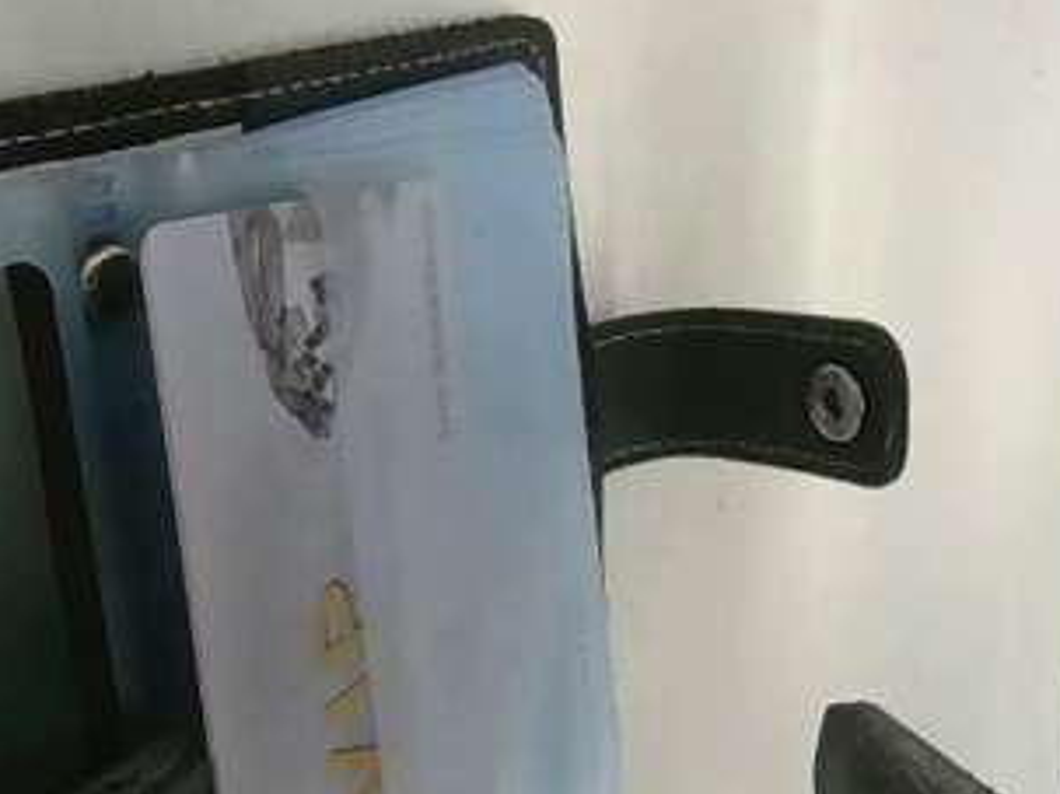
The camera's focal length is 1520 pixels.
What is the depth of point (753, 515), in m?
0.260
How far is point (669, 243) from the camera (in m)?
0.223
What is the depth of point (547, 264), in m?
0.179
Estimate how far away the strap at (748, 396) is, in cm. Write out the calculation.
Real size ~ 1.9 cm
Edges: (745, 460), (752, 314)
Size in the image = sqrt((752 - 745)**2 + (460 - 314)**2) = 146 px
Depth = focal length * real size / size in the image = 1520 * 1.9 / 146 = 19.8 cm
